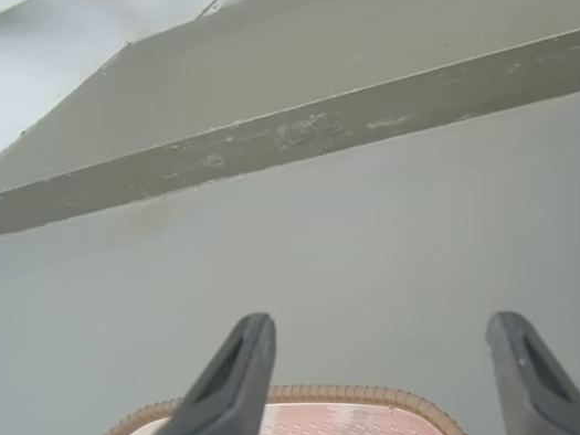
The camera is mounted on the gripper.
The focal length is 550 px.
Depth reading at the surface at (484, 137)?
21.4 inches or so.
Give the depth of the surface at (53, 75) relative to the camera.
The surface at (53, 75) sits about 33.1 inches away.
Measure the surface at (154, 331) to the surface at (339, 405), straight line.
13.5 inches or so.
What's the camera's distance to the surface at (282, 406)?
About 13.0 inches.
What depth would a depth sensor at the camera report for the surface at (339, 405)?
I'd say 12.4 inches.
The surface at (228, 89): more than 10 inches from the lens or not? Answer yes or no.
yes
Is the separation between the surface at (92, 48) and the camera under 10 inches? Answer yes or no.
no
